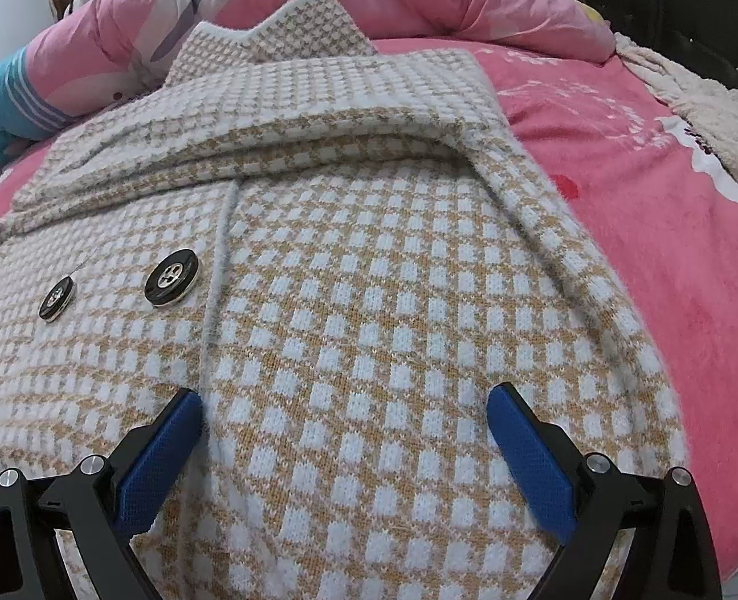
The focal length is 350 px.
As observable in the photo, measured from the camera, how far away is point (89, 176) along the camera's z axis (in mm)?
172

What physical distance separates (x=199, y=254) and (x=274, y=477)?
99 mm

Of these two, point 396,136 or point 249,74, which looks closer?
point 396,136

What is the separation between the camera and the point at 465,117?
0.17 meters

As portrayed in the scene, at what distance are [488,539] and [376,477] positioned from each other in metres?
0.04

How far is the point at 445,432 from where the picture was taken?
102mm

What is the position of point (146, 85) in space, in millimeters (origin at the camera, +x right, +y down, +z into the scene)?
(-433, -426, 498)

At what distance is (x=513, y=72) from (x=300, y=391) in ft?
1.30

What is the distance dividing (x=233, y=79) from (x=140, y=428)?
0.27m

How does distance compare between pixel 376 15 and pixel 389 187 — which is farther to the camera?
pixel 376 15

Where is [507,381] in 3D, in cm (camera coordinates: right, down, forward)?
(4.7, 2.7, 11.0)

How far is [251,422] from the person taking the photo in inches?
3.92

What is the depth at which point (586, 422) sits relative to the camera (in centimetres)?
9.6

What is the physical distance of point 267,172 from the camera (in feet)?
0.59

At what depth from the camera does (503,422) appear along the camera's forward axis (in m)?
0.10

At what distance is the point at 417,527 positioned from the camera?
0.09 meters

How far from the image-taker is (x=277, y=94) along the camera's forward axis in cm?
20.5

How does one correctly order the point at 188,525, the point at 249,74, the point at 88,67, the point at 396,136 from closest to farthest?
1. the point at 188,525
2. the point at 396,136
3. the point at 249,74
4. the point at 88,67

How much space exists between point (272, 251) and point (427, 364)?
0.08 metres

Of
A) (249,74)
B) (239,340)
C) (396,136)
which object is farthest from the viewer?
(249,74)

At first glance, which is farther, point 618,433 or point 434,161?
point 434,161

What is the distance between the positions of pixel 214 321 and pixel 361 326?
5.4 centimetres

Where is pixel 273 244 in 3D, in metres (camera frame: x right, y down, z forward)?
(-0.041, -0.024, 0.146)
